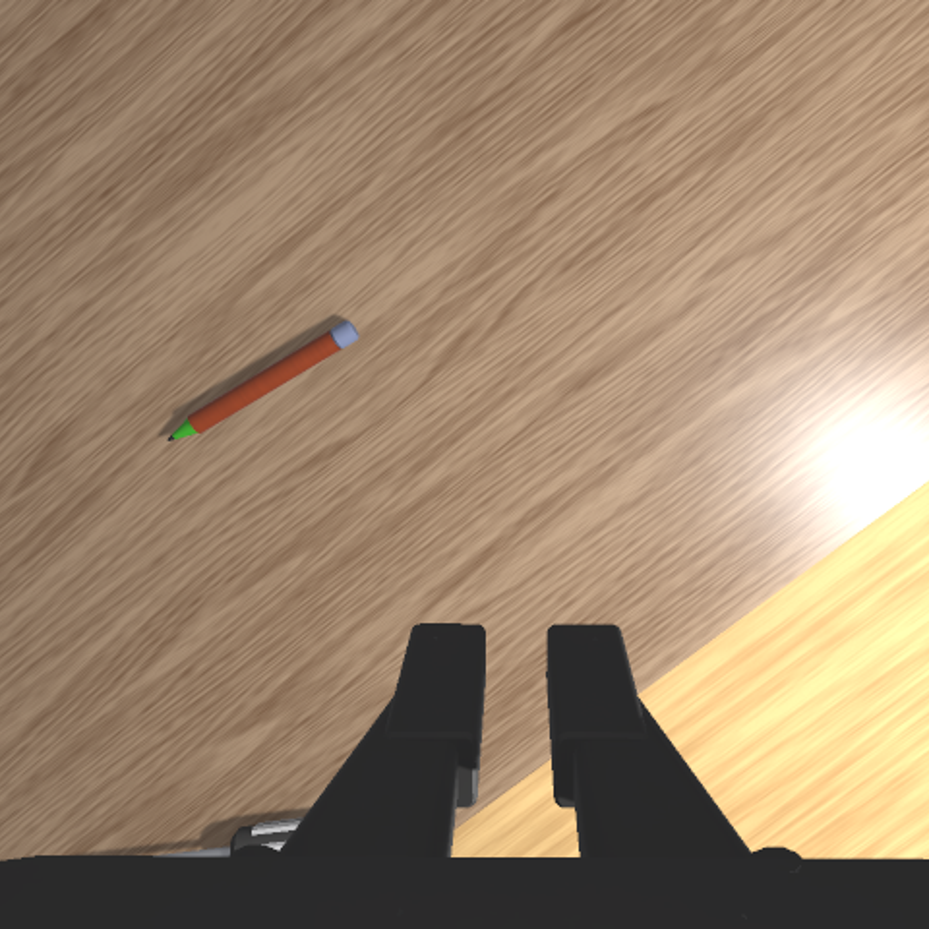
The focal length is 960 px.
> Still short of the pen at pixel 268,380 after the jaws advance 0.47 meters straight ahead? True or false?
False
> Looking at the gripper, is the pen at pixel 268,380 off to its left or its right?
Left
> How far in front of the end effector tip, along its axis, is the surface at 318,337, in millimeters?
~255 millimeters
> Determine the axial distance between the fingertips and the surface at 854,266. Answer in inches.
~10.5 inches
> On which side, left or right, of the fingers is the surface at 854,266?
Right
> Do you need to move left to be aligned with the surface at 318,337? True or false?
True
